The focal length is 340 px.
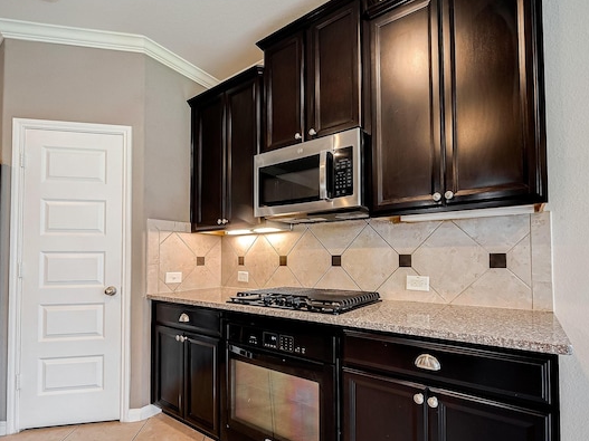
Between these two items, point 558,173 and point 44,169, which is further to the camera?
point 44,169

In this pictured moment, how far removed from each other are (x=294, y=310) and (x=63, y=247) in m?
1.77

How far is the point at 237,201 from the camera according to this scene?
8.33 feet

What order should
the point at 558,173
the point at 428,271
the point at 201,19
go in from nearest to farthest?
the point at 558,173 → the point at 428,271 → the point at 201,19

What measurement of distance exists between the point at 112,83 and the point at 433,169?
2.39 meters

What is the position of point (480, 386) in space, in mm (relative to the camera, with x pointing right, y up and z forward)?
(655, -586, 1145)

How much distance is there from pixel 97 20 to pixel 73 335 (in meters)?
2.16

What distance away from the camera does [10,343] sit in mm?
2359

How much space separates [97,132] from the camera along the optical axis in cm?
257

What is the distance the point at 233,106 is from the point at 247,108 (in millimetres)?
164

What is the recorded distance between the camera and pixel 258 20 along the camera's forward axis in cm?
233

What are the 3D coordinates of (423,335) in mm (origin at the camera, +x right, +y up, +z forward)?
(492, -438, 1257)

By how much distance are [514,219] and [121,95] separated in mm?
2742

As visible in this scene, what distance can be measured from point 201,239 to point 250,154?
37.2 inches

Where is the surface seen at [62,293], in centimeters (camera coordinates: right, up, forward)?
(-158, -50, 245)

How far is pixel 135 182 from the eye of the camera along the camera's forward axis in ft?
8.53

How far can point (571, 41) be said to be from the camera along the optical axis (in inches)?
57.9

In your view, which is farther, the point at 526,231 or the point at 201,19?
the point at 201,19

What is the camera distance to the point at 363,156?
1776mm

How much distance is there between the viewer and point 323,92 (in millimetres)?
1970

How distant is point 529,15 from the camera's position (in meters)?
1.34

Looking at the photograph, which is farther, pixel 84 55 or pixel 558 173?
pixel 84 55

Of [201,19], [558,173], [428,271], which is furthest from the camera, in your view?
[201,19]
